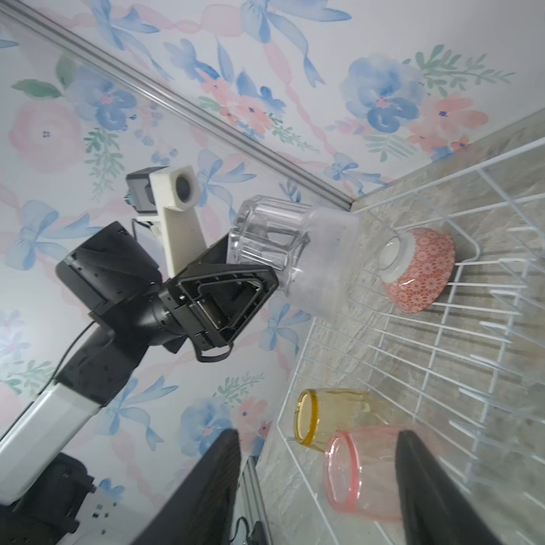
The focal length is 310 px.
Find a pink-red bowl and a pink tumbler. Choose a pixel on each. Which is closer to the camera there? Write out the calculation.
Pink-red bowl: pixel (418, 269), depth ≈ 37.8 cm
Pink tumbler: pixel (366, 471), depth ≈ 26.6 cm
Compare the depths: 26.6 < 37.8
Closer to the camera: pink tumbler
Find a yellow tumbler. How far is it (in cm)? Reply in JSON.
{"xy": [334, 414], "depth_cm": 37.8}
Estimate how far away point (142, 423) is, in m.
0.745
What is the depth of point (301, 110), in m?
0.620
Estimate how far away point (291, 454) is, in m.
0.619
